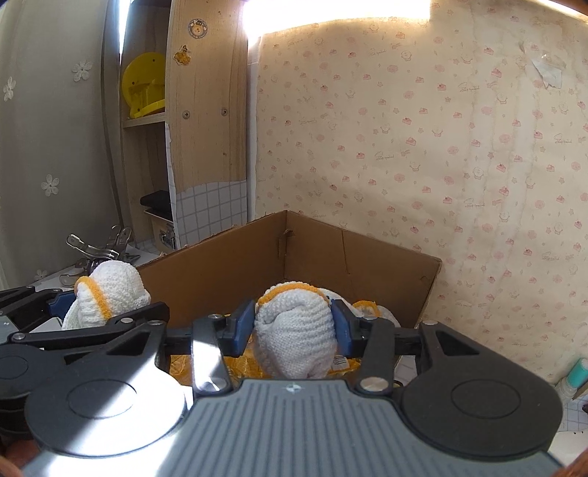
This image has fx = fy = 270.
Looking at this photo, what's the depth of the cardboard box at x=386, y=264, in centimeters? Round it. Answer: 32
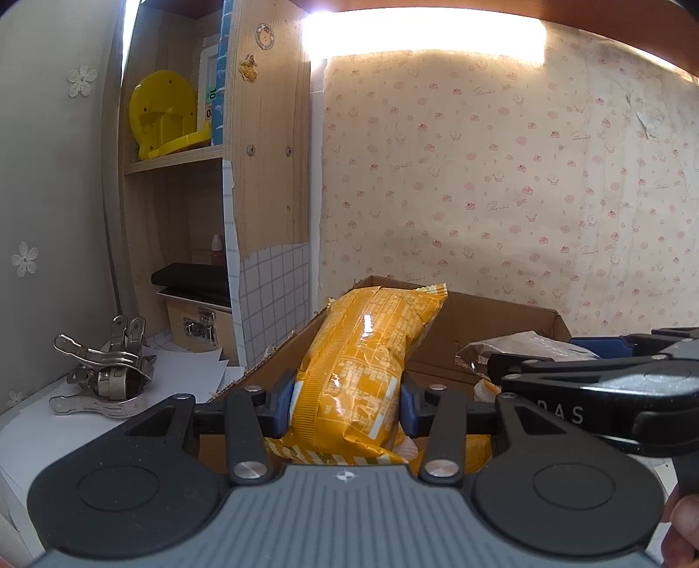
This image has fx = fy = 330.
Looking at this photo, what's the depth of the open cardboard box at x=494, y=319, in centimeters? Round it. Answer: 33
